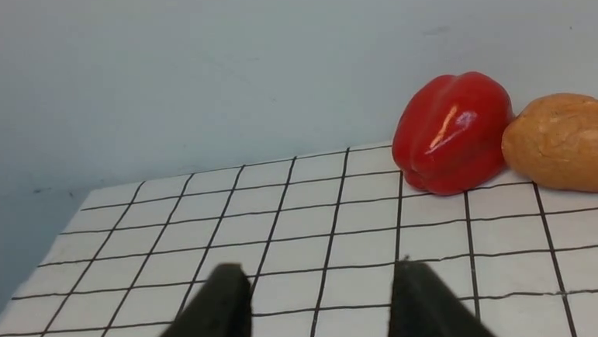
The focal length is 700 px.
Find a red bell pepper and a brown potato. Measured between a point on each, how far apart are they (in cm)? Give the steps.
Red bell pepper: at (454, 118), depth ≈ 48.0 cm
Brown potato: at (575, 141), depth ≈ 44.0 cm
Gap in the image plane ≈ 6.9 cm
Depth gap = 48.0 - 44.0 = 4.0 cm
Distance = √(gap in the image plane² + depth gap²) = √(6.9² + 4.0²) = 8.0 cm
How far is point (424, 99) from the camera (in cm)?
50.8
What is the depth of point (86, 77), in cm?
59.9
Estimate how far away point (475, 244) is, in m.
0.444
